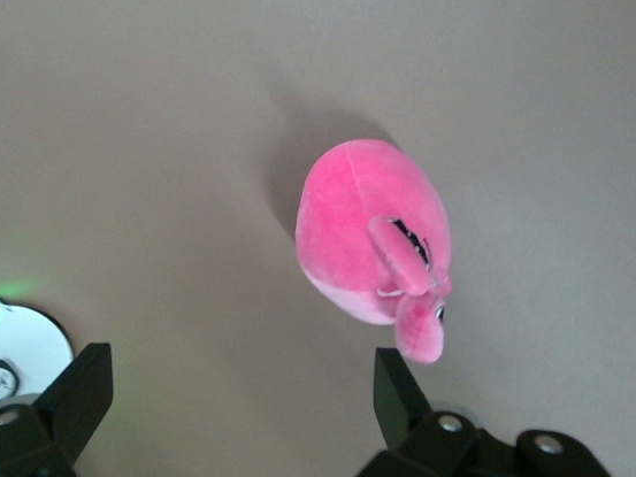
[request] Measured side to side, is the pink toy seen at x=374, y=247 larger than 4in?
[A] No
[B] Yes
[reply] [B] Yes
